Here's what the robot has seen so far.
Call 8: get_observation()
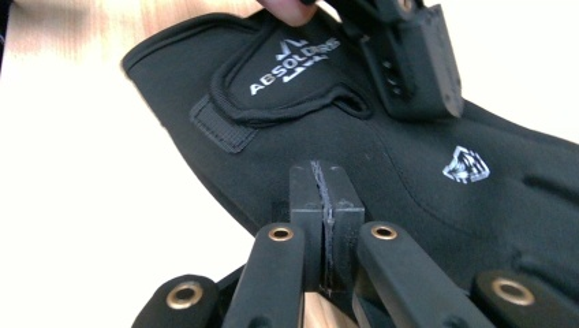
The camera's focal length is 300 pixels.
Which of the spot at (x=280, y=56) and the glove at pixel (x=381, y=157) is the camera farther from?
The spot at (x=280, y=56) is the farther one.
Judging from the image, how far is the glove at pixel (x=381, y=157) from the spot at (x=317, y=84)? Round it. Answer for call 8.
The distance is about 4cm.
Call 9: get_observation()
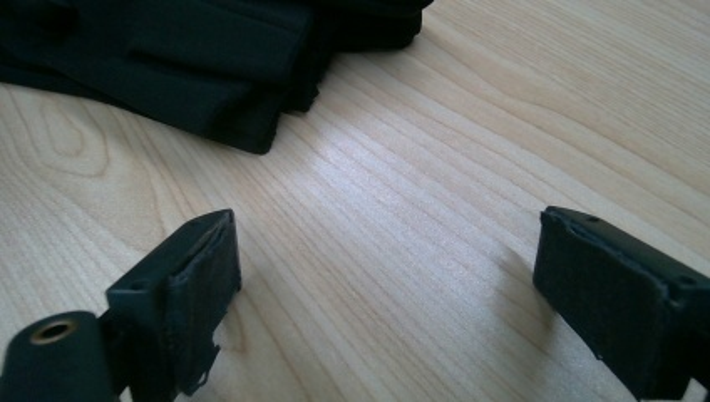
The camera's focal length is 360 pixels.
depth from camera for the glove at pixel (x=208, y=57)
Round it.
12cm, roughly.
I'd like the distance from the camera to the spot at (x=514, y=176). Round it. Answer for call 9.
About 12cm from the camera.
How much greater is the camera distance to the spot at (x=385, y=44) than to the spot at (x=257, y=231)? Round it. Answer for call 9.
Around 4cm, I think.
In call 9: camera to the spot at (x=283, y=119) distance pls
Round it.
It's 13cm away.
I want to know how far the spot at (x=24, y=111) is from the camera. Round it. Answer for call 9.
About 13cm.
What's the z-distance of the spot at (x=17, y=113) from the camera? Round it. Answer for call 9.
It's 13cm away.
